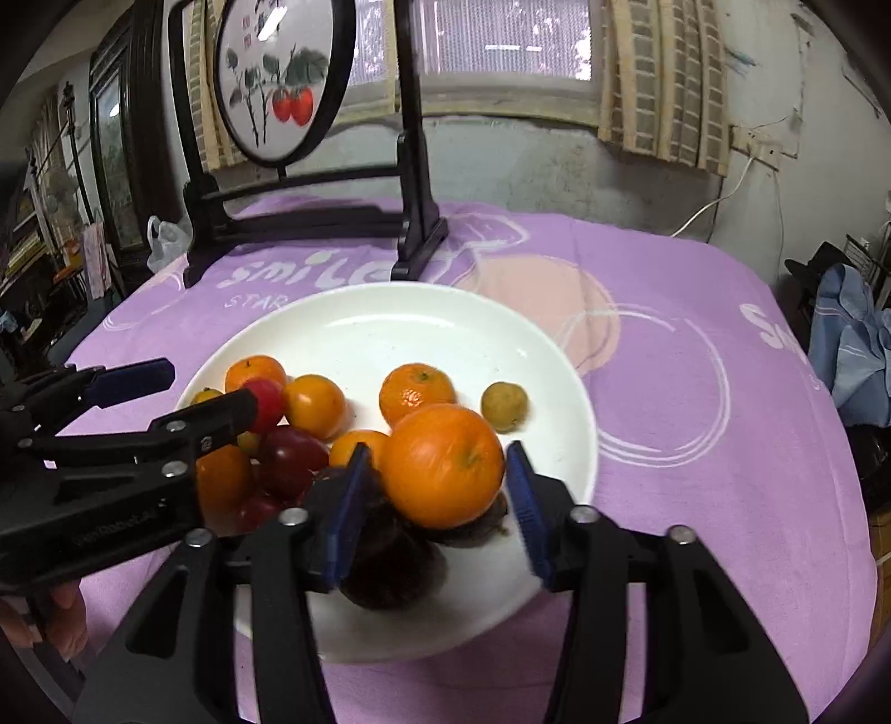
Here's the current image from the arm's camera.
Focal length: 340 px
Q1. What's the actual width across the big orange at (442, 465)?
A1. The big orange at (442, 465) is approximately 3.8 cm in width.

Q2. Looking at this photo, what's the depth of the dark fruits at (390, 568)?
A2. From the viewpoint of this photo, the dark fruits at (390, 568) is 11.7 cm away.

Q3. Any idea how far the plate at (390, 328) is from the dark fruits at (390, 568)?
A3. The actual distance between the plate at (390, 328) and the dark fruits at (390, 568) is close to 17.5 cm.

